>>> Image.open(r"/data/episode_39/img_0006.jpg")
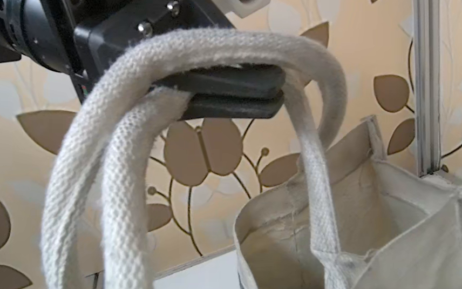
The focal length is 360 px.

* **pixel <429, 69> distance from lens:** 71.9 cm
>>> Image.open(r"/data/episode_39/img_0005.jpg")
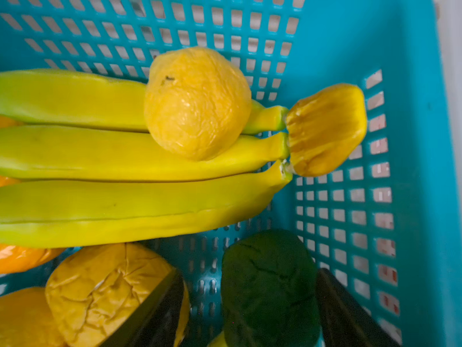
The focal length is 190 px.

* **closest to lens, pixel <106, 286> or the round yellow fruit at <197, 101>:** the round yellow fruit at <197, 101>
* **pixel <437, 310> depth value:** 6.0 cm
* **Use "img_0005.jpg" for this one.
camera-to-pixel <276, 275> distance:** 9.5 cm
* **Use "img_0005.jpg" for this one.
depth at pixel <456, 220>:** 6.2 cm
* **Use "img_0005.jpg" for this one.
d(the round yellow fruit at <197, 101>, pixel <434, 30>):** 10.3 cm
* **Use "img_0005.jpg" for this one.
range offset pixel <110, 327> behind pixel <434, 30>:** 3.9 cm
